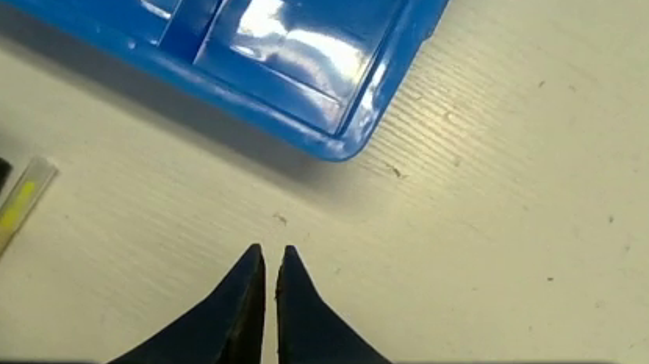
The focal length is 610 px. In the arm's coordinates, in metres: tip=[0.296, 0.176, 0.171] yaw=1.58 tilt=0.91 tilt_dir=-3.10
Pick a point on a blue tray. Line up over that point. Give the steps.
Blue tray: at (299, 22)
Where the gripper would land: (296, 231)
Error right in the image ≈ 0.001 m
Error up in the image ≈ 0.103 m
Image right, in the arm's axes = (cos(yaw), sin(yaw)) = (cos(1.58), sin(1.58)) = (-0.009, 1.000)
Image up, in the arm's axes = (-sin(yaw), cos(yaw)) = (-1.000, -0.009)
Move = error right * image right + error up * image up = 0.001 * (-0.009, 1.000) + 0.103 * (-1.000, -0.009) = (-0.103, 0.000) m
Target = tip + move = (0.296, 0.176) + (-0.103, 0.000) = (0.193, 0.176) m
Length of the move = sqrt((-0.103)^2 + 0.000^2) = 0.103 m
Lined up already (within 0.02 m)? 0.103 >= 0.02, so no
